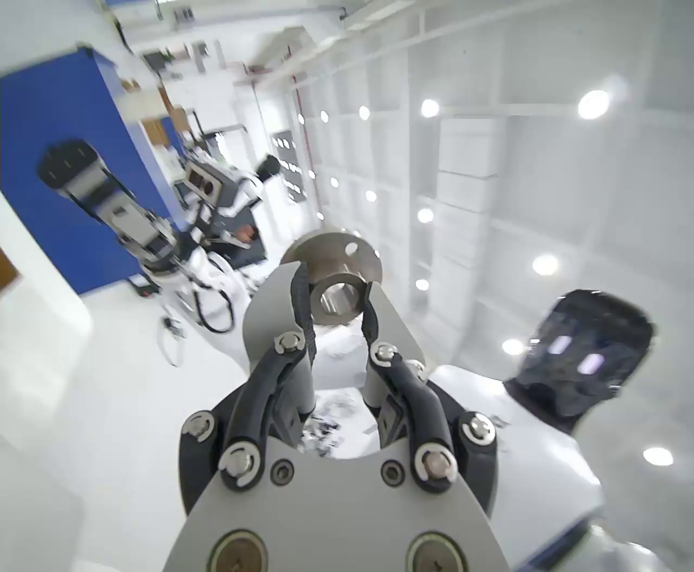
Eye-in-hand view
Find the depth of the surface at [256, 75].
Roughly 6.384 m
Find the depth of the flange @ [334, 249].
Roughly 0.137 m
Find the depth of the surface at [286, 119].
Roughly 7.132 m
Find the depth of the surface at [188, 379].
Roughly 2.622 m
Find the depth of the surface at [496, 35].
Roughly 2.949 m
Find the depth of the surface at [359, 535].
Roughly 0.049 m
